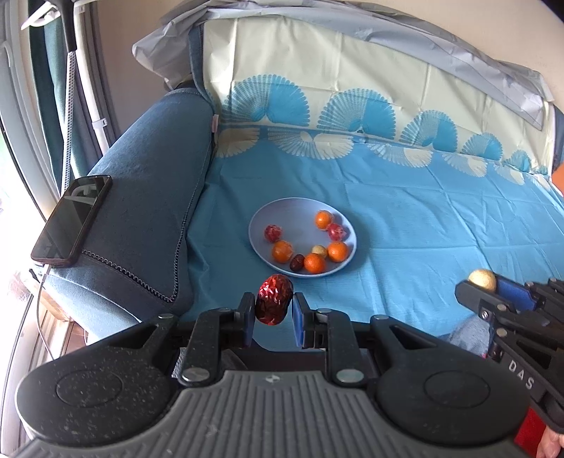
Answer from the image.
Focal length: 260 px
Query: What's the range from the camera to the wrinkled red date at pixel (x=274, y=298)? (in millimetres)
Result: 143 millimetres
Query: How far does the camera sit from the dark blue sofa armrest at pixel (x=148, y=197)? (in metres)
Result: 0.356 metres
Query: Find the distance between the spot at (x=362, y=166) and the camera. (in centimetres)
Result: 69.3 centimetres
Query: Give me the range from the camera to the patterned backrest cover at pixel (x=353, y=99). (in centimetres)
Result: 71.0 centimetres
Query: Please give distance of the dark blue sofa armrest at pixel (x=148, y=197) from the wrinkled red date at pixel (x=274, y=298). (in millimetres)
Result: 298 millimetres
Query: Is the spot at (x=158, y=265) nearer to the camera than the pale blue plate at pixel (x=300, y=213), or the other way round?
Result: the spot at (x=158, y=265)
